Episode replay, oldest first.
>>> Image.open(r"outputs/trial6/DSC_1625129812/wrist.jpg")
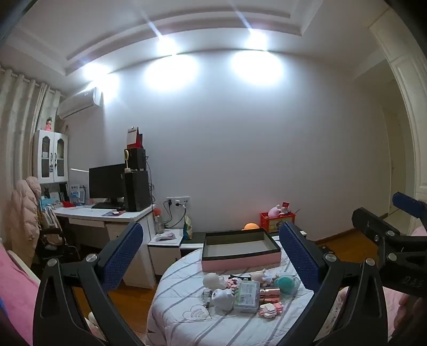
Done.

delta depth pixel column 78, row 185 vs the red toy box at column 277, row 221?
0.3 metres.

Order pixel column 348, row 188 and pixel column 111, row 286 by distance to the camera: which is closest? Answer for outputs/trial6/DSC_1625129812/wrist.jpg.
Pixel column 111, row 286.

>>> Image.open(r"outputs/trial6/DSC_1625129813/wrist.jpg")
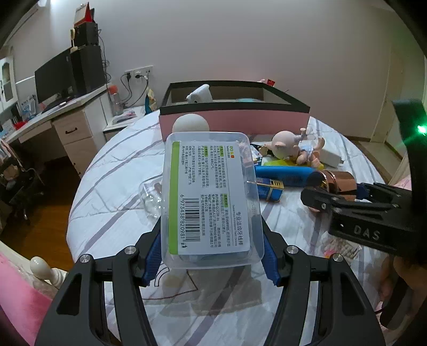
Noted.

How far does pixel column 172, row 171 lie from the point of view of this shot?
0.1 metres.

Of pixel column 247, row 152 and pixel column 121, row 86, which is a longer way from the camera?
Pixel column 121, row 86.

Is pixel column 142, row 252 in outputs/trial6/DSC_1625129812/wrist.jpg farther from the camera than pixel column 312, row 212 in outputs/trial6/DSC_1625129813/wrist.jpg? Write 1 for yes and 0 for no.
1

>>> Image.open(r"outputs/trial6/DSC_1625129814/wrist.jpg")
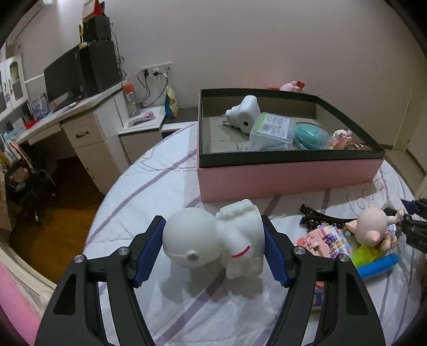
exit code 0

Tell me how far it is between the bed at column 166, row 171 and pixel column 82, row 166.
1.8 metres.

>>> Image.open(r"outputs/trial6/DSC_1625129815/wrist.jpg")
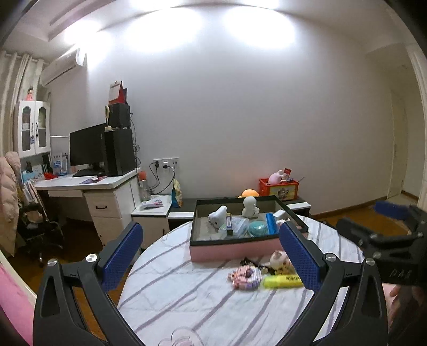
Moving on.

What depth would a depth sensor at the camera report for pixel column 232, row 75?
1.3 metres.

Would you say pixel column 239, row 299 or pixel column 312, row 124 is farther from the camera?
Pixel column 312, row 124.

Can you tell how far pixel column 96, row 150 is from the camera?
1.3 metres.

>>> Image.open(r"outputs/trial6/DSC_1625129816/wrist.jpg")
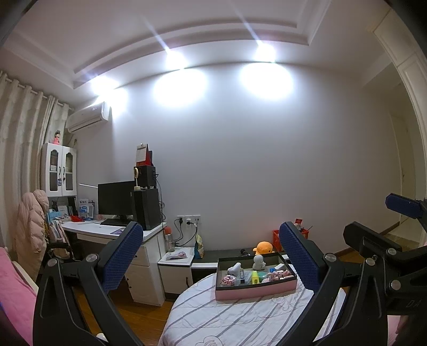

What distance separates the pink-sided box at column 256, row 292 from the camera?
0.4 metres.

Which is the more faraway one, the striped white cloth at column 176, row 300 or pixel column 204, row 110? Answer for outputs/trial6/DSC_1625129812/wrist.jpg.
Pixel column 204, row 110.

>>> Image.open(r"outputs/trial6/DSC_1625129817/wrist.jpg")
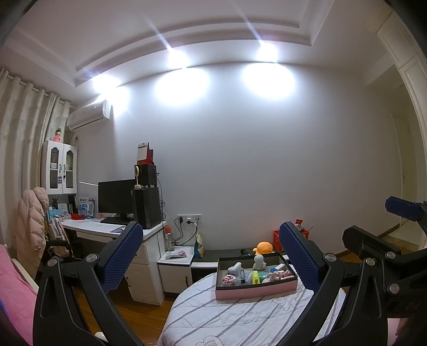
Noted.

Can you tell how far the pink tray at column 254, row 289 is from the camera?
0.4 metres.

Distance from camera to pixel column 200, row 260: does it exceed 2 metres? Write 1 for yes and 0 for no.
0

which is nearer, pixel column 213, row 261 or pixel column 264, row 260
Pixel column 264, row 260.

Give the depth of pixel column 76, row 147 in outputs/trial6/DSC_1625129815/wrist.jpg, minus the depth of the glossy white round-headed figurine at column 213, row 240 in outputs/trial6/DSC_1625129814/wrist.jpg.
1.2 metres.

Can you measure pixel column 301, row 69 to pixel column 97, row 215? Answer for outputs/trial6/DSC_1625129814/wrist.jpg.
1.5 metres.

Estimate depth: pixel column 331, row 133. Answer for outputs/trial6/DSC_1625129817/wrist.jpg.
1.5 metres.

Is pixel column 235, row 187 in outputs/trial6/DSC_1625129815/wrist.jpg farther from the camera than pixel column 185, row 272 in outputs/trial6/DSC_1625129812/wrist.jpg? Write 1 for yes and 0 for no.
1

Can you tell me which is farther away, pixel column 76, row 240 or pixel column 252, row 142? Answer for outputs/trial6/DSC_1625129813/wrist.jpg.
Pixel column 252, row 142.

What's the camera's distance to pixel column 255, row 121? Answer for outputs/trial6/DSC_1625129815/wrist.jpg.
1.4 metres.

